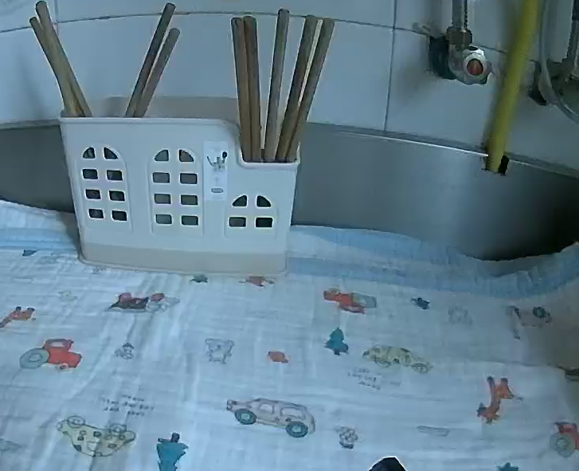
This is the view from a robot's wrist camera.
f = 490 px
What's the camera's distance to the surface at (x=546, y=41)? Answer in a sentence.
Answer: Relative to the camera, the surface at (x=546, y=41) sits at a depth of 0.427 m.
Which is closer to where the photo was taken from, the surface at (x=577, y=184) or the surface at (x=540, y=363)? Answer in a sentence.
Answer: Between the surface at (x=577, y=184) and the surface at (x=540, y=363), the lens is nearest to the surface at (x=540, y=363).
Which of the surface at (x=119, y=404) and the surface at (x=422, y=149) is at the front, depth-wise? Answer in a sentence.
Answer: Of the surface at (x=119, y=404) and the surface at (x=422, y=149), the one in front from the camera's view is the surface at (x=119, y=404).
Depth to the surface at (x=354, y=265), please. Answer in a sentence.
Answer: Looking through the camera, the surface at (x=354, y=265) is about 0.465 m away.
